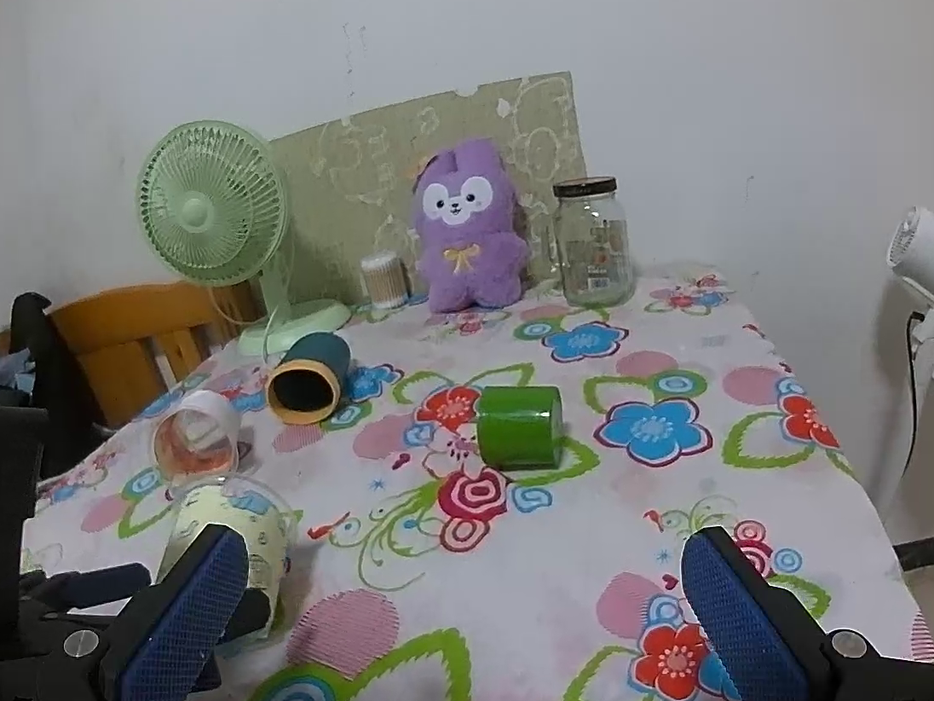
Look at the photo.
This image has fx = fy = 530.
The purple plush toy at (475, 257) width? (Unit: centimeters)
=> 12.0
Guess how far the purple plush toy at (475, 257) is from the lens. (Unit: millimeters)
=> 624
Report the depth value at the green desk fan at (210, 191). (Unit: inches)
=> 21.5
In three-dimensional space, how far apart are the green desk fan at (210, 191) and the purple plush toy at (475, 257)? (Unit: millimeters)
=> 336
